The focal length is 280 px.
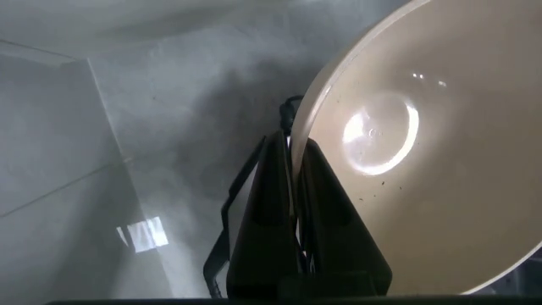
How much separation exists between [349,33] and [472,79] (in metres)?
0.528

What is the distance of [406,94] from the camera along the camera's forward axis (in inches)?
6.75

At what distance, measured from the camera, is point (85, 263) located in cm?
48.0

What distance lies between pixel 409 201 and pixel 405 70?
8.3 centimetres

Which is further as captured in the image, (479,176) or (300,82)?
(300,82)

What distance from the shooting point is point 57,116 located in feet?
1.584

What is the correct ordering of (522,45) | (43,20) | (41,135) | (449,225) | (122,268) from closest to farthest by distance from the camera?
(522,45)
(449,225)
(43,20)
(41,135)
(122,268)

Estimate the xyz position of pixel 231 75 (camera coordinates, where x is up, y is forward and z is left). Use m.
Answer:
(0.185, 0.625, 0.084)

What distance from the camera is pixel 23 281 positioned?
0.358 metres

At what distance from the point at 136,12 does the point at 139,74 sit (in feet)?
1.038

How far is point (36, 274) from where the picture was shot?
1.246 ft

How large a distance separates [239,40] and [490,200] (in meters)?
0.564

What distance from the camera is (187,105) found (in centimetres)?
63.4

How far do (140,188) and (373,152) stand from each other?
63.8 cm

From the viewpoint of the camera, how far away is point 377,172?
7.20 inches

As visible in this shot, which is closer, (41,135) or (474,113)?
(474,113)

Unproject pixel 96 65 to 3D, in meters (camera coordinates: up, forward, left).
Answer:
(0.200, 0.594, 0.373)

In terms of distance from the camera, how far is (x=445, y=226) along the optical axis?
167mm

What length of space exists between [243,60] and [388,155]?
505 millimetres

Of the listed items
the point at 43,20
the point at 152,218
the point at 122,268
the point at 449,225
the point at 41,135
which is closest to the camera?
the point at 449,225

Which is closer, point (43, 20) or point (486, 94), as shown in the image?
point (486, 94)

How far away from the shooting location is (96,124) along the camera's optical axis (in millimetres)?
590

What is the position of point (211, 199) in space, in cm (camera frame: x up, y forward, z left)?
(-10.8, 70.9, 14.7)
